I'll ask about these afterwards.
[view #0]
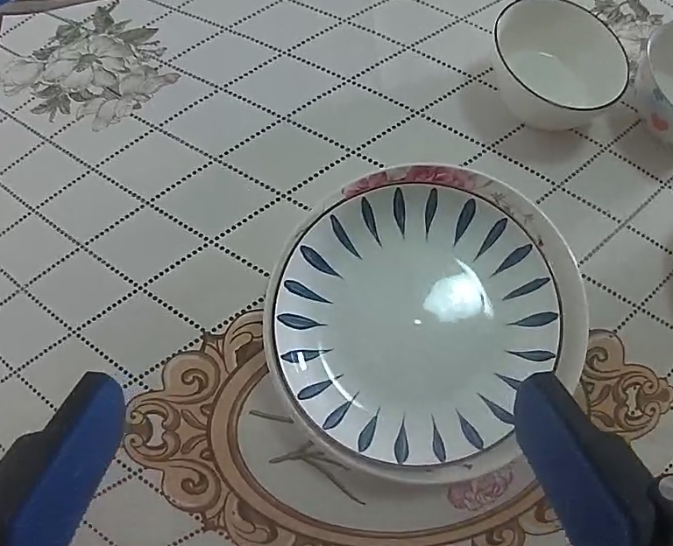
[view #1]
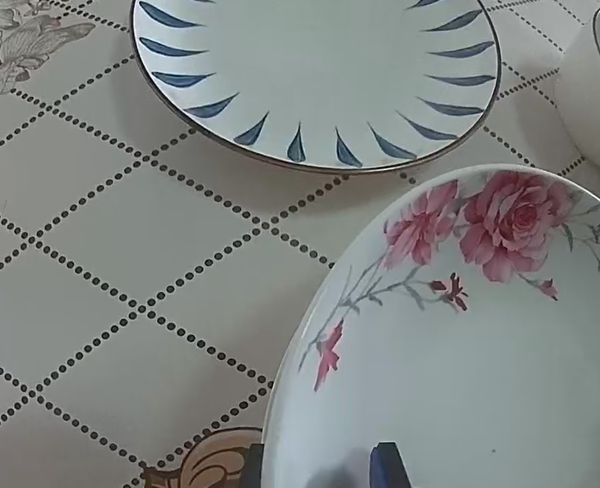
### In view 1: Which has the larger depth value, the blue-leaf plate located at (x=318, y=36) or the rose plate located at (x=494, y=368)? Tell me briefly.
The blue-leaf plate is the more distant one.

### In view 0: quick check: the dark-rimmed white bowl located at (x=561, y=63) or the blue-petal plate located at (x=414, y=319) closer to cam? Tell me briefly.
Going with the blue-petal plate.

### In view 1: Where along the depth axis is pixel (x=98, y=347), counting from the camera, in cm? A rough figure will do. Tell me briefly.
Close to 17 centimeters.

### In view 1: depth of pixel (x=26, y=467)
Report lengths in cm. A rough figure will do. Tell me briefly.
It's about 15 centimeters away.

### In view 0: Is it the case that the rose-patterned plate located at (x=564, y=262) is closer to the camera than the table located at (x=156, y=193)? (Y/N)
Y

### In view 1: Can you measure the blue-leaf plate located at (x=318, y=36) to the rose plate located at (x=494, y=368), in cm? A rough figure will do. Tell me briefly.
Best guess: 18 centimeters.

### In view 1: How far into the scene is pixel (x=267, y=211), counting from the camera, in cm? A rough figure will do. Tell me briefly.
I'd estimate 20 centimeters.

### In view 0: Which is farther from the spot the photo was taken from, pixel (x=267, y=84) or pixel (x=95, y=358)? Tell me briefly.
Looks like pixel (x=267, y=84).

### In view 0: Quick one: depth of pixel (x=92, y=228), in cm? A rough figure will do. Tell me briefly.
It's about 39 centimeters away.

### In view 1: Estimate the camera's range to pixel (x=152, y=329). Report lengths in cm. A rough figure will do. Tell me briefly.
Maybe 18 centimeters.

